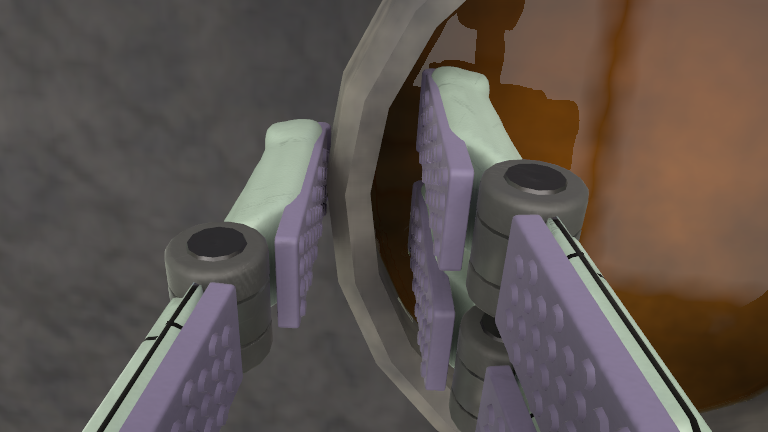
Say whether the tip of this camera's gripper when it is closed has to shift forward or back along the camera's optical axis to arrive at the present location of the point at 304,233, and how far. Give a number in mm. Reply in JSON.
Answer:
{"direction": "back", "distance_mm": 23}

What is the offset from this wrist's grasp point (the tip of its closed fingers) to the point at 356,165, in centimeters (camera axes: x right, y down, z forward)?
(-0.3, -0.6, -0.6)

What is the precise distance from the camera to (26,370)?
298 millimetres

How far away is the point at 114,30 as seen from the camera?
0.247 meters

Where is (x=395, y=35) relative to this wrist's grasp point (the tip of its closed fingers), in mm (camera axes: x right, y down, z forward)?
(5, -29, -14)

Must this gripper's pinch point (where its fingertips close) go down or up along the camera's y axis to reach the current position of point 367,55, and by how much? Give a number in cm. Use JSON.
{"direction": "up", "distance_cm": 2.6}

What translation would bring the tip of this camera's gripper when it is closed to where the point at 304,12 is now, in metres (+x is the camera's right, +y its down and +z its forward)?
(-0.026, -0.070, 0.104)

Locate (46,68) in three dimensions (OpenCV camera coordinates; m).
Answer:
(-0.132, -0.058, 0.256)

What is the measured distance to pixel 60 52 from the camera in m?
0.253

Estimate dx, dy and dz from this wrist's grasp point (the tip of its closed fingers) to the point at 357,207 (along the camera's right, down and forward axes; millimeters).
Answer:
(-3, 2, -3)

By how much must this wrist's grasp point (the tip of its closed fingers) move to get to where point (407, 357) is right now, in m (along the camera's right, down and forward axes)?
(0.007, 0.033, 0.005)

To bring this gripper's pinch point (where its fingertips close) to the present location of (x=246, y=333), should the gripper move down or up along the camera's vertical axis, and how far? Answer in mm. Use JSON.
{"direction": "down", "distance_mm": 21}

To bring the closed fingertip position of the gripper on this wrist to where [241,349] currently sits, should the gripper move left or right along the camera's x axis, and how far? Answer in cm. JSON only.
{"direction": "left", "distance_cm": 1.9}

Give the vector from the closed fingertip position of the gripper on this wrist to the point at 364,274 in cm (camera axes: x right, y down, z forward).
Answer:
(-0.1, 1.5, 0.0)

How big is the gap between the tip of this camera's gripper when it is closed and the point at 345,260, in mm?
13

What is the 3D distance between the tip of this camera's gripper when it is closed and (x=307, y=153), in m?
0.016

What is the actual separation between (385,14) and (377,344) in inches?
2.57

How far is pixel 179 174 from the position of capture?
259 millimetres
